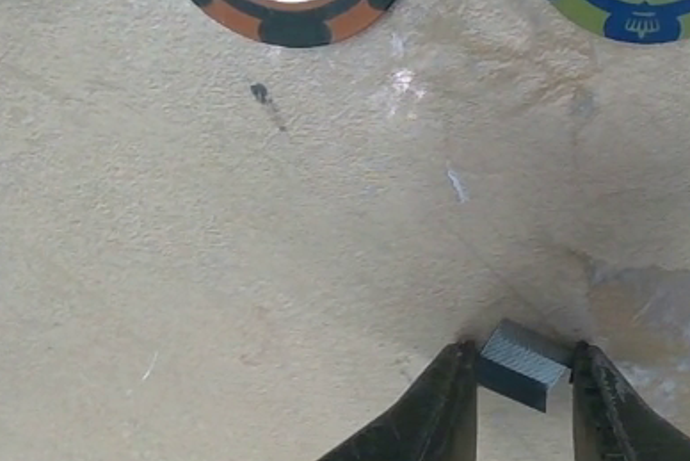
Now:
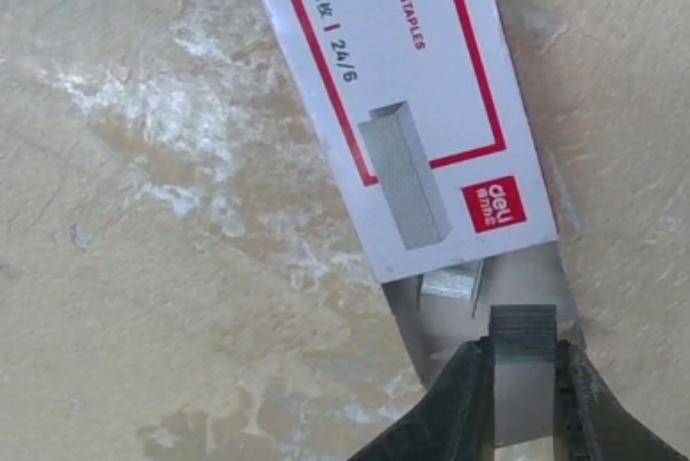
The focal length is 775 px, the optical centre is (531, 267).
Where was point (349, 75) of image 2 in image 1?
out of view
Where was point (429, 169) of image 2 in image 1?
out of view
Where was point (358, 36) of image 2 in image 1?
out of view
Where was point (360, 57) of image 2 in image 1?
out of view
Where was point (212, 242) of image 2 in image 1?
hidden
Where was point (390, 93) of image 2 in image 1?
out of view
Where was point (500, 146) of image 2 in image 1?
out of view
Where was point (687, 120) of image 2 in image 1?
out of view
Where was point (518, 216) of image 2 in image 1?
out of view
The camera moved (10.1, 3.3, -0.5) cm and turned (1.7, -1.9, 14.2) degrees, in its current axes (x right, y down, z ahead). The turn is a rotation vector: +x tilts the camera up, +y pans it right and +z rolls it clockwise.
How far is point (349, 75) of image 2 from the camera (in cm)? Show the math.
Match in image 1: out of view, so can't triangulate
Depth by eye ≈ 13.0 cm
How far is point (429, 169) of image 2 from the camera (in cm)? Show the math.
Match in image 1: out of view, so can't triangulate
Depth by eye ≈ 14.0 cm
